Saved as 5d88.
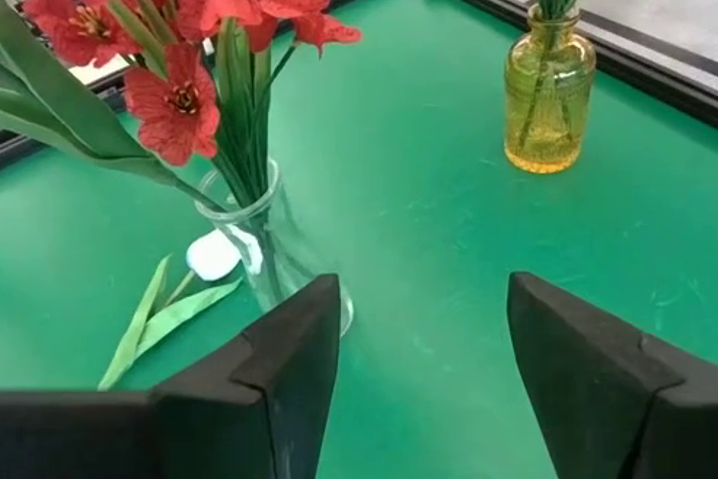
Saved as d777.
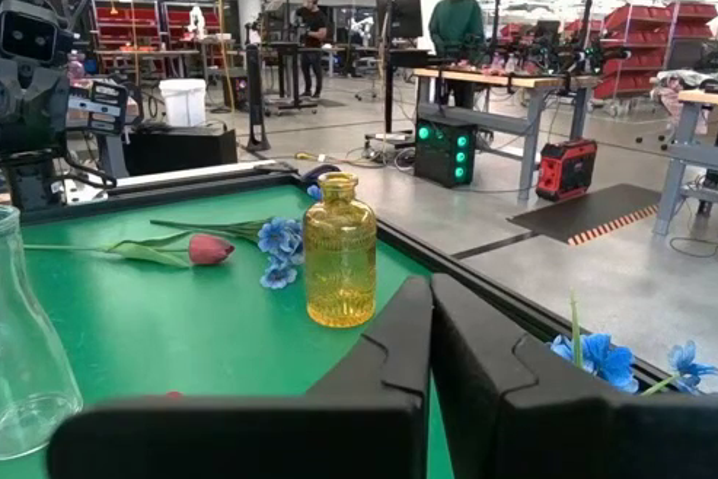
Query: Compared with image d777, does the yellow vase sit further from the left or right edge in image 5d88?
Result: left
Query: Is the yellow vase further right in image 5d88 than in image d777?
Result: yes
